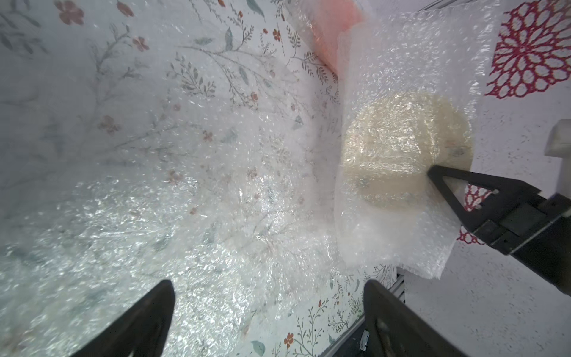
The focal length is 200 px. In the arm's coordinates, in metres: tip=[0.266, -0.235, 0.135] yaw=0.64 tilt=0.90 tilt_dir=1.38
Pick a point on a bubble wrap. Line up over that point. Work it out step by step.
Bubble wrap: at (413, 60)
Spot straight below the gripper: (183, 244)
Gap right in the image ≈ 0.241 m
Gap up in the image ≈ 0.210 m
Image right, in the arm's axes = (cos(yaw), sin(yaw)) = (cos(0.64), sin(0.64)) = (0.802, 0.597)
Image up, in the arm's axes = (-sin(yaw), cos(yaw)) = (-0.597, 0.802)
Move = gap right × image right + gap up × image up = 0.241 × (0.802, 0.597) + 0.210 × (-0.597, 0.802) = (0.068, 0.312) m
New position = tip + move = (0.266, -0.235) + (0.068, 0.312) = (0.334, 0.077) m
Length of the move = √(0.068² + 0.312²) = 0.319 m
Already lined up (within 0.02 m)? 0.319 ≥ 0.02, so no
